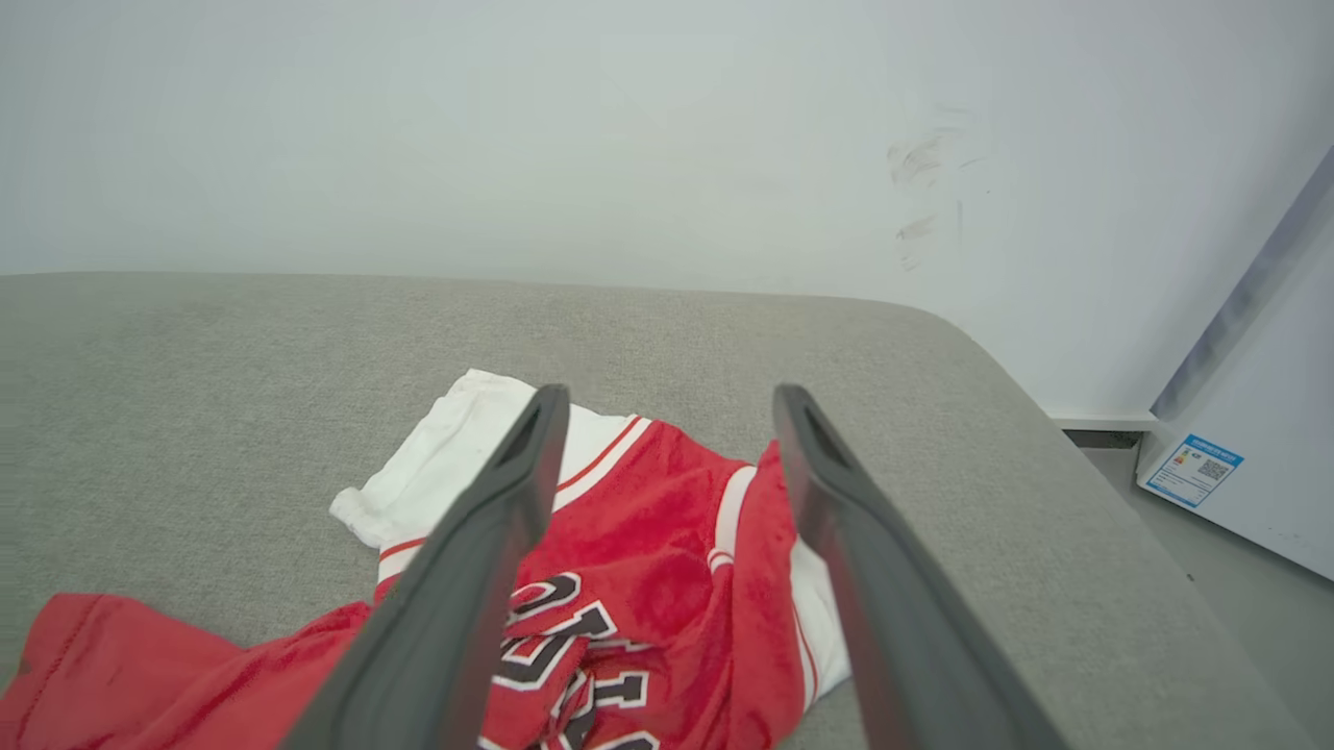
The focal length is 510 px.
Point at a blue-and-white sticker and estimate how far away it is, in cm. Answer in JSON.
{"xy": [1193, 471], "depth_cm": 68.5}
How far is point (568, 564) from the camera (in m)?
0.232
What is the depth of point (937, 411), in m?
0.361
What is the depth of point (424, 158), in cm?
60.5
